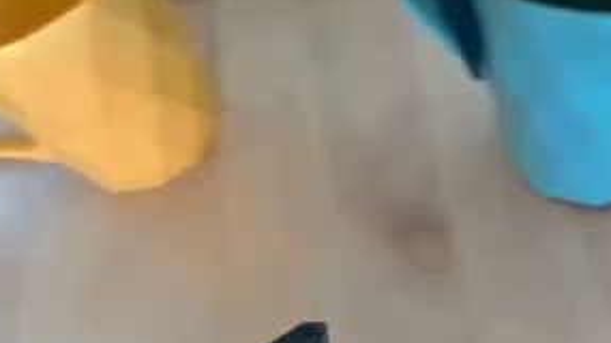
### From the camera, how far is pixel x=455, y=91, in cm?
I'd estimate 30.7 centimeters.

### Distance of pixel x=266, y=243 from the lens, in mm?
293 millimeters, roughly.

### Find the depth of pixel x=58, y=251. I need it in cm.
Depth: 32.6 centimeters.

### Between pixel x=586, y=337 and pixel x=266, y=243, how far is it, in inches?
Around 5.2 inches.

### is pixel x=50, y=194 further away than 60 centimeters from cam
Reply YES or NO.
NO.

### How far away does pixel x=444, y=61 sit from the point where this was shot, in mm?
Somewhere near 318 millimeters.

